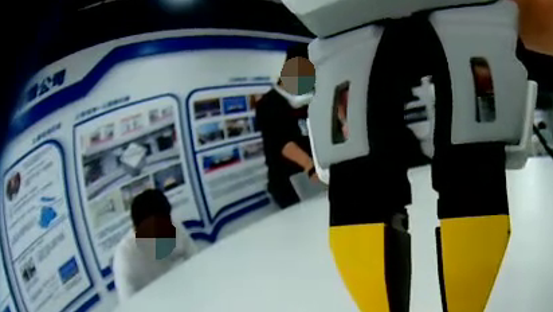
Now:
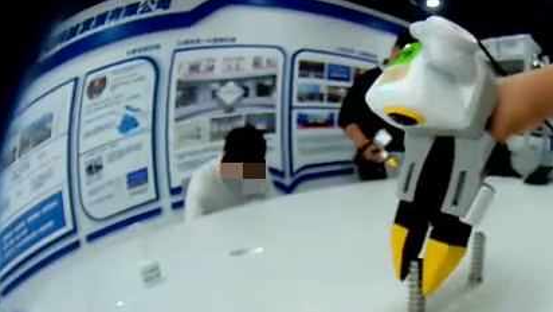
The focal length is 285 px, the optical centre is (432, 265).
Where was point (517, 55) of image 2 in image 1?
hidden
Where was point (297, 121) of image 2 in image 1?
[203, 166]
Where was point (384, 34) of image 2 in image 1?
[273, 53]
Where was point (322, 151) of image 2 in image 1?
[235, 189]
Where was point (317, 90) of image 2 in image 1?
[217, 128]
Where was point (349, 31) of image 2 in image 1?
[238, 59]
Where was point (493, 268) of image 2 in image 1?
hidden
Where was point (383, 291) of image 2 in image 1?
out of view
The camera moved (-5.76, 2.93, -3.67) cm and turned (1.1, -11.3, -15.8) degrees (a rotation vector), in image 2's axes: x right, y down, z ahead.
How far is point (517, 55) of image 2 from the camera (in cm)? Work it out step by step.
In image 1: hidden, so can't triangulate
Depth: about 182.2 cm
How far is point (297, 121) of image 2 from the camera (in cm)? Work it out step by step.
In image 1: (203, 166)
Lens distortion: too large to triangulate
Depth: about 190.6 cm
